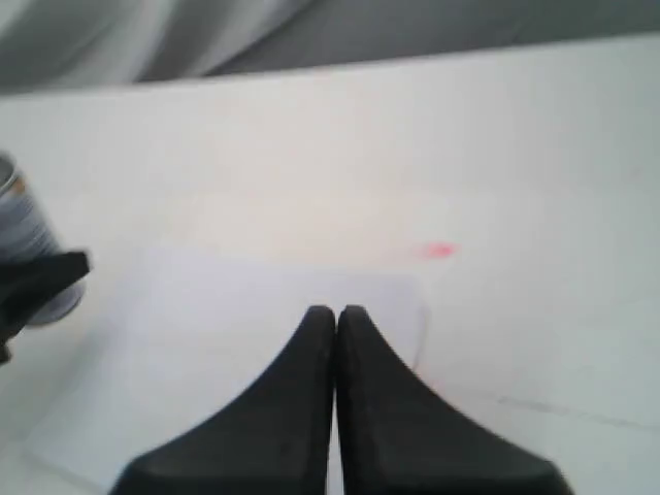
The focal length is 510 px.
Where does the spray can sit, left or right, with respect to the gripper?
Left

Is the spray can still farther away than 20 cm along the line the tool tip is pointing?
Yes

